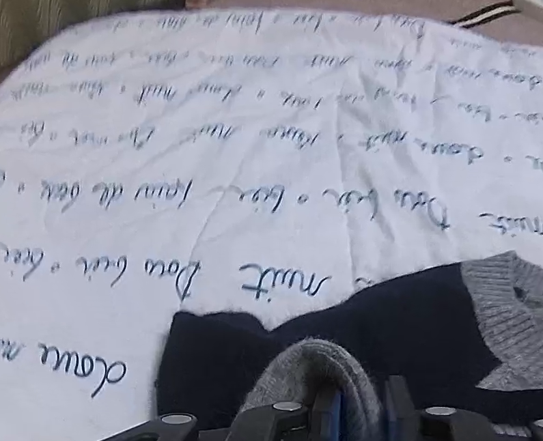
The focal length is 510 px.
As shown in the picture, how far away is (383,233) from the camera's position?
11.01 inches

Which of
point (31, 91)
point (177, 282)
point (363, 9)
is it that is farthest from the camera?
point (363, 9)

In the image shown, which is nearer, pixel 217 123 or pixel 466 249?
pixel 466 249

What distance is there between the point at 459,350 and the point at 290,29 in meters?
0.376

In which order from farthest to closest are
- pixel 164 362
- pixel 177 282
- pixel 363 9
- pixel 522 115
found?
pixel 363 9
pixel 522 115
pixel 177 282
pixel 164 362

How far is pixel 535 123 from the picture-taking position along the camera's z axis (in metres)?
0.363

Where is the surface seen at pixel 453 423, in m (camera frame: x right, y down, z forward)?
(0.035, 0.040, 0.090)

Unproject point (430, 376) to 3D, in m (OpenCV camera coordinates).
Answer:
(0.067, 0.066, 0.202)

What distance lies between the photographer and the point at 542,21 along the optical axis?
2.212 ft

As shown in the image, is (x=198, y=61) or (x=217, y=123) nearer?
(x=217, y=123)

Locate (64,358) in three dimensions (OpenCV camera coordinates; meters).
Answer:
(-0.103, 0.064, 0.229)

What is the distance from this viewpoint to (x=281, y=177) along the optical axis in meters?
0.323

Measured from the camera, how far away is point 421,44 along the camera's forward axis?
0.455m

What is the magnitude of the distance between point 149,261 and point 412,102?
236 mm

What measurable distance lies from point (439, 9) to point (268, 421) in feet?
2.561

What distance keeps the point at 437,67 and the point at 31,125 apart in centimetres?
35.5

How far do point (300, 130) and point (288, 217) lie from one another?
0.305ft

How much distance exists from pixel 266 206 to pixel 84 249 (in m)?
0.111

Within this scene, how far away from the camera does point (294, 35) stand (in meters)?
0.476

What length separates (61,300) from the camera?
258 millimetres

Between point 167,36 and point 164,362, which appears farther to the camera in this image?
point 167,36

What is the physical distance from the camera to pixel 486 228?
278mm

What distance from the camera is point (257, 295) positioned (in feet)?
0.833
